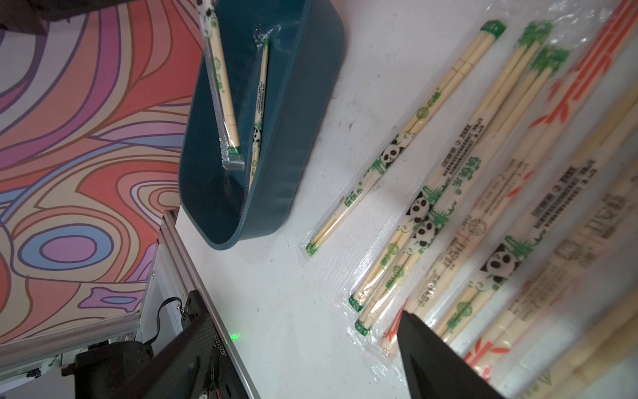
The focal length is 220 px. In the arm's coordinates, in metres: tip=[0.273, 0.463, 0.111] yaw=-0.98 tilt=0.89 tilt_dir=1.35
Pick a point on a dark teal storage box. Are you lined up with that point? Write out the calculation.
Dark teal storage box: pixel (297, 103)
Going straight down, the gripper lands at: (391, 288)
Gap right in the picture ≈ -0.055 m
Gap up in the picture ≈ 0.136 m
Picture right, in the arm's axes = (cos(yaw), sin(yaw)) = (cos(-0.98), sin(-0.98)) = (0.557, -0.830)
Picture up, in the arm's axes = (-sin(yaw), cos(yaw)) = (0.830, 0.557)
Move = gap right * picture right + gap up * picture up = -0.055 * (0.557, -0.830) + 0.136 * (0.830, 0.557) = (0.082, 0.121) m
New position = tip + move = (0.273, 0.463) + (0.082, 0.121) = (0.355, 0.584) m
Length of the move = sqrt(0.082^2 + 0.121^2) = 0.146 m
Lined up (within 0.02 m)? 0.146 >= 0.02, so no
